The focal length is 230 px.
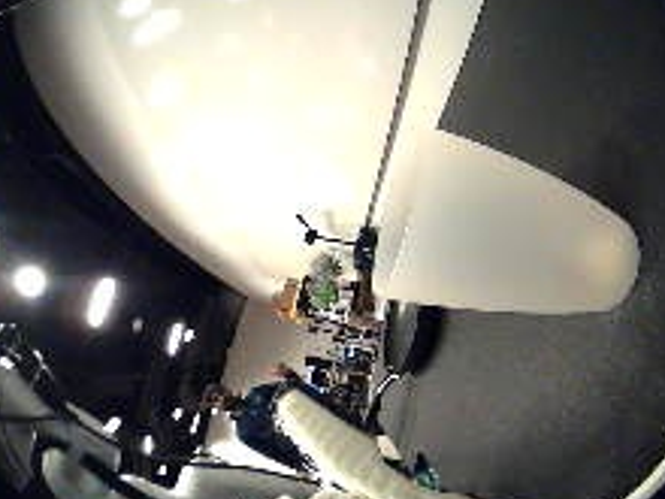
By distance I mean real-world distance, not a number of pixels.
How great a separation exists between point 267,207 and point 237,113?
2.462 ft

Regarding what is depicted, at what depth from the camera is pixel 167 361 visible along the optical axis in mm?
3929

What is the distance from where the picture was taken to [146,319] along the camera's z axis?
3.527 meters

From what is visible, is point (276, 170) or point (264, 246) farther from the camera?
point (264, 246)

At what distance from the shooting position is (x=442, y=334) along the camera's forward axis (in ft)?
1.221

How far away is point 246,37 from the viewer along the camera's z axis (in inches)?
21.16

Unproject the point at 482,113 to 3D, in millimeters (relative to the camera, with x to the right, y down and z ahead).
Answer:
(291, -257, 341)

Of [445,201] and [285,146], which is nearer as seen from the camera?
[445,201]

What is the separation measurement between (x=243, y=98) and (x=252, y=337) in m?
7.122

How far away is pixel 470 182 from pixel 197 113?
1263 millimetres

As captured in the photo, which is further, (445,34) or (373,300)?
(373,300)

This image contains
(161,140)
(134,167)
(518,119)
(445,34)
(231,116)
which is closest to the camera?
(518,119)

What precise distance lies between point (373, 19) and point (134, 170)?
2.290 meters

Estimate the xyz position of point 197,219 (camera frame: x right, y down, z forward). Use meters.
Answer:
(-1.394, -0.283, 2.160)

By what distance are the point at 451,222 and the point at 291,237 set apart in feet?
6.141

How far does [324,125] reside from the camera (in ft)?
2.704

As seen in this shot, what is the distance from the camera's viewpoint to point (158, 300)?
381.5 centimetres

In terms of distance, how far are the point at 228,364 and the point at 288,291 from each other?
17.108 feet

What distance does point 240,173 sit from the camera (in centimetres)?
127.5

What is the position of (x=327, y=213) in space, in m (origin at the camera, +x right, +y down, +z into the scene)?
(-0.029, -0.225, 1.420)

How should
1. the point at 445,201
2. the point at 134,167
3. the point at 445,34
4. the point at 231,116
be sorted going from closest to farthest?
the point at 445,201 → the point at 445,34 → the point at 231,116 → the point at 134,167

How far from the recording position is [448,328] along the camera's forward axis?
0.356 m

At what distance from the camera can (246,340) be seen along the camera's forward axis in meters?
6.686
